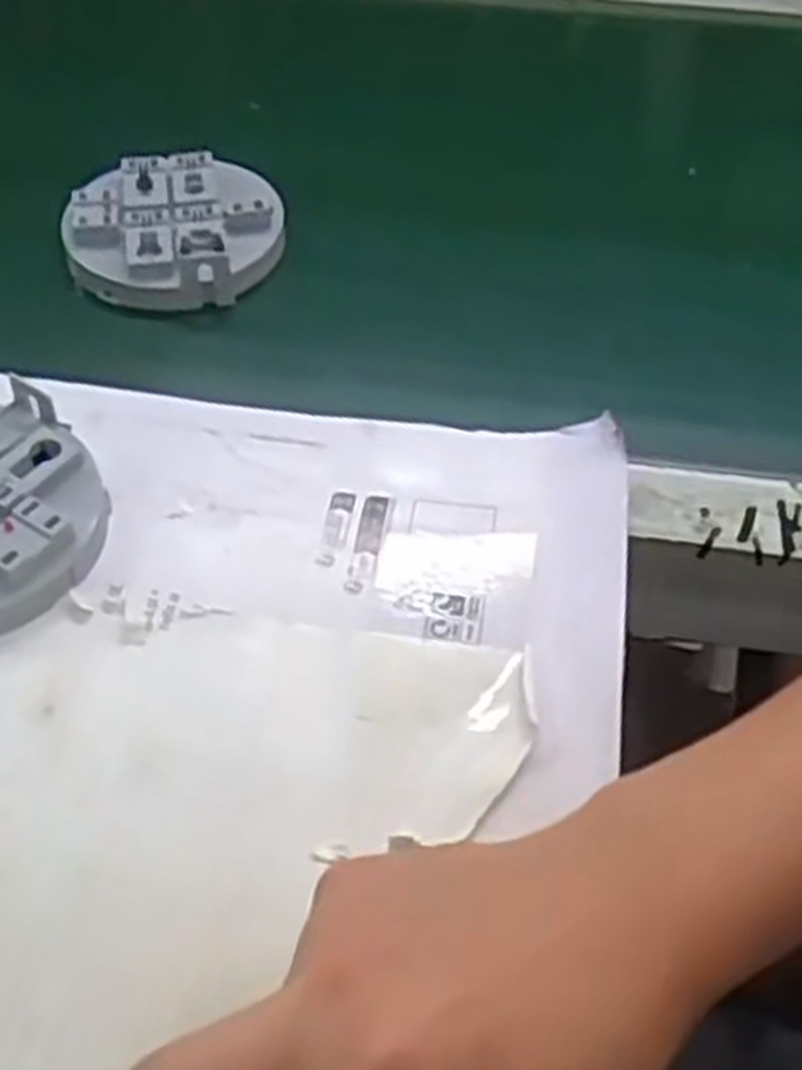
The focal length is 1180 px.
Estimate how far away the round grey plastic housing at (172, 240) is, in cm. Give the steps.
Edges: (60, 231), (284, 231)
Physical size ~ 10.7 cm
Size in the image = 284 - 60 = 224 px
Depth = focal length * physical size / size in the image = 1180 * 10.7 / 224 = 56.4 cm
